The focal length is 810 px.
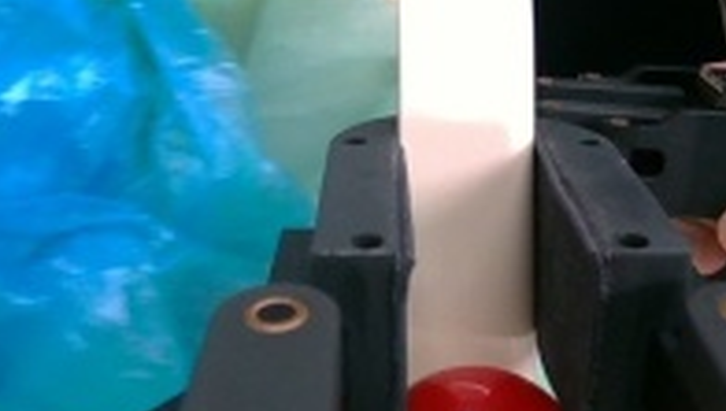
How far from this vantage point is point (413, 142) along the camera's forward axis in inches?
3.99

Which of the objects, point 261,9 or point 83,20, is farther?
point 261,9

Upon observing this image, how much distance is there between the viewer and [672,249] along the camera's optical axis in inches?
2.94

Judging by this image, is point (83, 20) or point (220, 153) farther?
point (220, 153)

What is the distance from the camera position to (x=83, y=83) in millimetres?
145

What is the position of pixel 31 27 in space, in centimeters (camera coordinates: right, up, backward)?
(-5.7, 3.1, -13.9)

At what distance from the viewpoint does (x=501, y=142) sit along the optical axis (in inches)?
4.00

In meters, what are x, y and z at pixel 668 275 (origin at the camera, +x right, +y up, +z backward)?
(0.029, -0.007, -0.075)

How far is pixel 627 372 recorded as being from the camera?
0.079 m

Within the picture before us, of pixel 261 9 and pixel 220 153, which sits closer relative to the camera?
pixel 220 153

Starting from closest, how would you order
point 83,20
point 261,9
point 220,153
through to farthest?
point 83,20
point 220,153
point 261,9

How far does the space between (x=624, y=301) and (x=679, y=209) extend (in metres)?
0.147

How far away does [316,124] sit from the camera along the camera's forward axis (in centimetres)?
21.5

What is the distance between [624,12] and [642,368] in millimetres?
942

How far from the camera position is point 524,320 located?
10.1 centimetres

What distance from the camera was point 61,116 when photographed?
14.4cm

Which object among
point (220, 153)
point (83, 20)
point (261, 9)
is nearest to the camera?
point (83, 20)

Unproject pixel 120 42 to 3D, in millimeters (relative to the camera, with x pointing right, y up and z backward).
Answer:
(-46, 31, -152)

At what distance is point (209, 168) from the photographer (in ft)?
0.542

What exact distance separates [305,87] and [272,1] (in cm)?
2.5

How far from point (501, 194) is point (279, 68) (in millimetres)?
130

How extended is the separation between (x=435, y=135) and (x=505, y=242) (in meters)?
0.016
